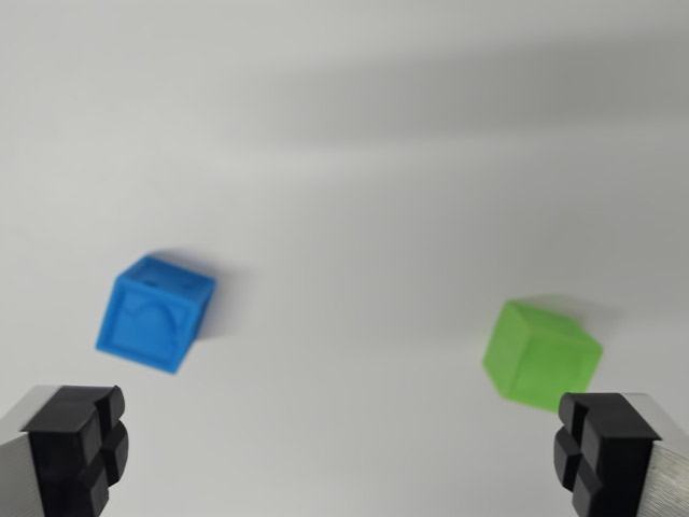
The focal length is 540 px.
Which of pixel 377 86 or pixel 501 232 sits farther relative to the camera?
pixel 501 232

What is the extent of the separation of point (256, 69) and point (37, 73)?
14.2cm

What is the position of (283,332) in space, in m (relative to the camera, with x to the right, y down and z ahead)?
(-0.053, 0.055, 0.412)

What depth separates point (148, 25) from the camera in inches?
13.82

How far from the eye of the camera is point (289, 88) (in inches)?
14.36

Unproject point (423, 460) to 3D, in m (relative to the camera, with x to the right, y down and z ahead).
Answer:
(0.057, 0.163, 0.446)

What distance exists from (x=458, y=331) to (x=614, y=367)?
12.8cm

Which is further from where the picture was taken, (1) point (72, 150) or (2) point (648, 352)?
(2) point (648, 352)

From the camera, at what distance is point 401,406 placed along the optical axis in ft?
1.419

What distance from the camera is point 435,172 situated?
0.383 m

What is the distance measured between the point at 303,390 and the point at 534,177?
23.5 cm

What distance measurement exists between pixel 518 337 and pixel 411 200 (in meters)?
0.120

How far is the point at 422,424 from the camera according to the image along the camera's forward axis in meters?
0.437

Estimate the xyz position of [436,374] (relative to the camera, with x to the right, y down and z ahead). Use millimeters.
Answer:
(65, 89, 426)

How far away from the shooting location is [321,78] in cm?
36.4

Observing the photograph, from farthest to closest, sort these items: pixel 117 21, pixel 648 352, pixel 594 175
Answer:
pixel 648 352
pixel 594 175
pixel 117 21

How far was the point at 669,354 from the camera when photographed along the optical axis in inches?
16.83

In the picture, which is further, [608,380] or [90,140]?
[608,380]

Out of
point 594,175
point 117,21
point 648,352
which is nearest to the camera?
point 117,21

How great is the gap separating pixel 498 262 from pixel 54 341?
33.5 cm

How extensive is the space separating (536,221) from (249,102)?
0.219 meters

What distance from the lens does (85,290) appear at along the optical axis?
0.399 metres

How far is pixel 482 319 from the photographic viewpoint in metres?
0.415
